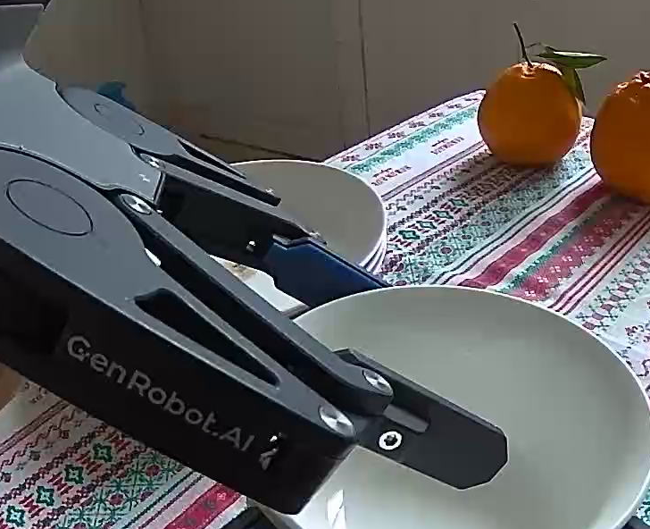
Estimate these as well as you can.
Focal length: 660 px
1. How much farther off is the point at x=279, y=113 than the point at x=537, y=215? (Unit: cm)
125.6 cm
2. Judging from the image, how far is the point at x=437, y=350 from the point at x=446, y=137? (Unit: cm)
39.2 cm
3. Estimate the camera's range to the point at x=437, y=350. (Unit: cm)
19.0 cm
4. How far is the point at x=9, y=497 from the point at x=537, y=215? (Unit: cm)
35.9 cm
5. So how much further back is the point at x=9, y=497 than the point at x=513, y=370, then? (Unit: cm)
9.9 cm
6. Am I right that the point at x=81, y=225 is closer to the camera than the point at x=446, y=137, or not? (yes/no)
Yes
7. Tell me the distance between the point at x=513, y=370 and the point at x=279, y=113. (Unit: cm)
156.9 cm
